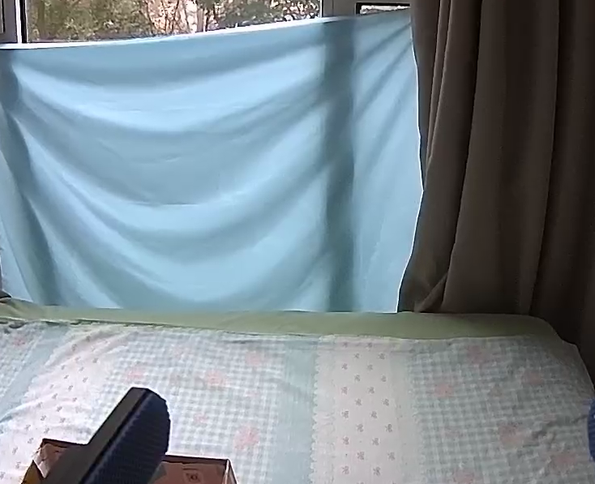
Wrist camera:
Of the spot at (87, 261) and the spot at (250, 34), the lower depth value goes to the spot at (250, 34).
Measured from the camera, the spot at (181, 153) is 119.2 centimeters away.
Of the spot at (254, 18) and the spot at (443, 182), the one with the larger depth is the spot at (254, 18).
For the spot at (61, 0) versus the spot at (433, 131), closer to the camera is the spot at (433, 131).
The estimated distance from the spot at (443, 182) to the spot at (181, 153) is 63.8 centimeters.
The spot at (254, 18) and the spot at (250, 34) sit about 5.6 centimeters from each other.
